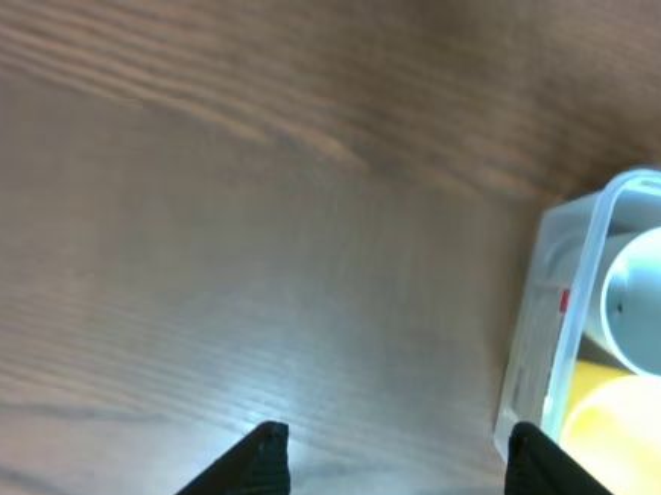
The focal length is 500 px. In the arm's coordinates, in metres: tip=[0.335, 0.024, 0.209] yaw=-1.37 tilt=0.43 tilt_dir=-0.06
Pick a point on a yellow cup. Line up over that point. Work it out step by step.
Yellow cup: at (634, 427)
Going straight down, the gripper lands at: (345, 315)
Gap right in the picture ≈ 0.155 m
Gap up in the picture ≈ -0.054 m
Picture right, in the arm's axes = (cos(yaw), sin(yaw)) = (cos(-1.37), sin(-1.37)) = (0.199, -0.980)
Picture up, in the arm's axes = (-sin(yaw), cos(yaw)) = (0.980, 0.199)
Move = gap right × picture right + gap up × picture up = 0.155 × (0.199, -0.980) + (-0.054) × (0.980, 0.199) = (-0.022, -0.163) m
Target = tip + move = (0.335, 0.024) + (-0.022, -0.163) = (0.313, -0.139) m
Length of the move = √((-0.022)² + (-0.163)²) = 0.164 m
Already lined up (within 0.02 m)? 0.164 ≥ 0.02, so no
